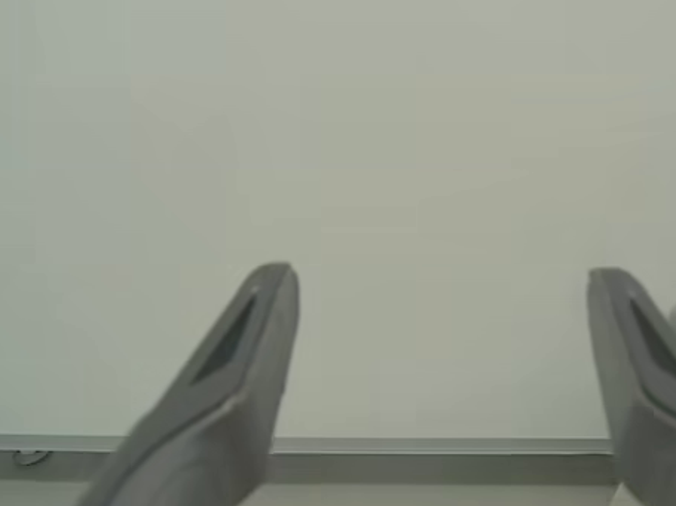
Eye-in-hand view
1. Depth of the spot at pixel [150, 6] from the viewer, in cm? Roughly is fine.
60
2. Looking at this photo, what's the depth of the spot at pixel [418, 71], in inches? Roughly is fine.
23
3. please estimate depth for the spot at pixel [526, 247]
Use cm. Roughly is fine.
64
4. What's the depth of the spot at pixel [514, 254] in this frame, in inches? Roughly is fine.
25
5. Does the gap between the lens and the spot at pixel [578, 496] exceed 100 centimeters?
No.
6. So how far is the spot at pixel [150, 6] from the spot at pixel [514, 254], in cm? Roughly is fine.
36
